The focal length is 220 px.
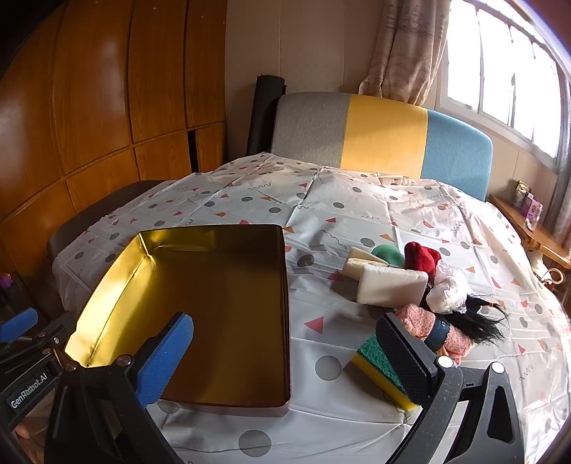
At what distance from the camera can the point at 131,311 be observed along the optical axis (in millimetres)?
265

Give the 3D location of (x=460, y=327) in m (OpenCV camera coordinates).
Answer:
(0.246, 0.108, 0.217)

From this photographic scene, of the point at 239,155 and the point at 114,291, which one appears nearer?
the point at 114,291

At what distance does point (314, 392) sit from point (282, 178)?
1.983ft

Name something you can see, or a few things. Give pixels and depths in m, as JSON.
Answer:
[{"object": "green-and-yellow sponge", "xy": [378, 371], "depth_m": 0.188}, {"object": "green ball", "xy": [389, 254], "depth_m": 0.336}, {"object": "white block", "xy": [391, 287], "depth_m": 0.269}, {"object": "crumpled white wad", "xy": [448, 293], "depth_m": 0.219}, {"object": "patterned tablecloth", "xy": [357, 214], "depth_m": 0.532}]

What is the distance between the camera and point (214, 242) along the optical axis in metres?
0.373

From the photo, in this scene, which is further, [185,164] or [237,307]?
[185,164]

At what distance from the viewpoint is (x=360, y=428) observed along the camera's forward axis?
15.7 cm

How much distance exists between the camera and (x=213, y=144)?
1.289 m

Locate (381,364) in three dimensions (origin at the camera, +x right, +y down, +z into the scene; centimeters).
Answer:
(10.2, 12.0, 18.9)

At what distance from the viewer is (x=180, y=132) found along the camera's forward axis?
1.029 meters

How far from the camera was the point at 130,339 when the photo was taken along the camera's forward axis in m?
0.226

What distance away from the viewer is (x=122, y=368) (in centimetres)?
5.5

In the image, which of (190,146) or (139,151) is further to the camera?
(190,146)

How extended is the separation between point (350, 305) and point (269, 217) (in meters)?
0.271

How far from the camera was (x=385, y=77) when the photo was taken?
765 millimetres

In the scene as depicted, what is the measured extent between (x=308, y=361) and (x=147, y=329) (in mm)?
214

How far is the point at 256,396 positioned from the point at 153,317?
18.0cm
